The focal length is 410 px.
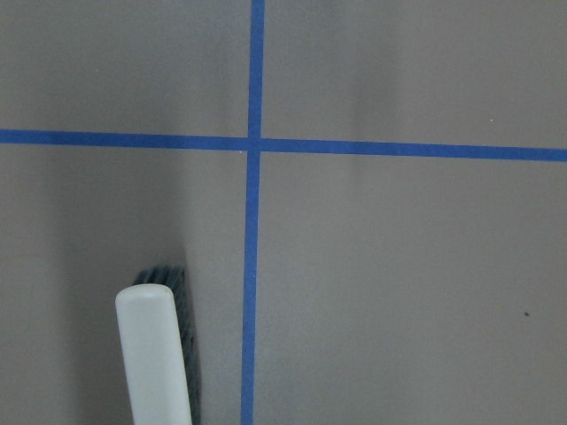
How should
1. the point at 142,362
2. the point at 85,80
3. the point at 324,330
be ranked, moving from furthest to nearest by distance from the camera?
1. the point at 324,330
2. the point at 85,80
3. the point at 142,362

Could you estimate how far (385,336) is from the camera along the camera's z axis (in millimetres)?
340

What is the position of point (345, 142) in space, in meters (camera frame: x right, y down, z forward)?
(0.047, -0.054, 0.322)

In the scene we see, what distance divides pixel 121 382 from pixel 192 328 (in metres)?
0.071

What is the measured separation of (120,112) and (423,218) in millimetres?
250

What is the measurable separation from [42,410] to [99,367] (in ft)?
0.192

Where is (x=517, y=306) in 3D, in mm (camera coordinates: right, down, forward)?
(197, 81, 346)

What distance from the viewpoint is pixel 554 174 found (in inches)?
13.27

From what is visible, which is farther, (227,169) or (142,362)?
(227,169)

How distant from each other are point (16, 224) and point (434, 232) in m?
0.326

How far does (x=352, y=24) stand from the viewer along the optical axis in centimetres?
31.2

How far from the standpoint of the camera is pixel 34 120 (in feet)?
0.993

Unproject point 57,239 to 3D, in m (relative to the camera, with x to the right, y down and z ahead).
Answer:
(-0.174, 0.022, 0.313)

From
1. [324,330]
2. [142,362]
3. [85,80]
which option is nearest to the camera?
[142,362]

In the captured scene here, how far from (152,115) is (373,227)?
19.2 cm

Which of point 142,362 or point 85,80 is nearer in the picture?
point 142,362

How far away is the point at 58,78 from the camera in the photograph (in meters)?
0.301

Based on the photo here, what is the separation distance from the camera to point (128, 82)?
30.5 centimetres

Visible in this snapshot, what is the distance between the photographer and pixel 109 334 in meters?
0.323

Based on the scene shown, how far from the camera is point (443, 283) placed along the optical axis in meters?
0.339

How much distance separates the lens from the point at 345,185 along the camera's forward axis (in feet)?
1.066

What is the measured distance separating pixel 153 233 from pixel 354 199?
16.0 centimetres

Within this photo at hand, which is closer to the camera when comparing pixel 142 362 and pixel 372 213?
pixel 142 362
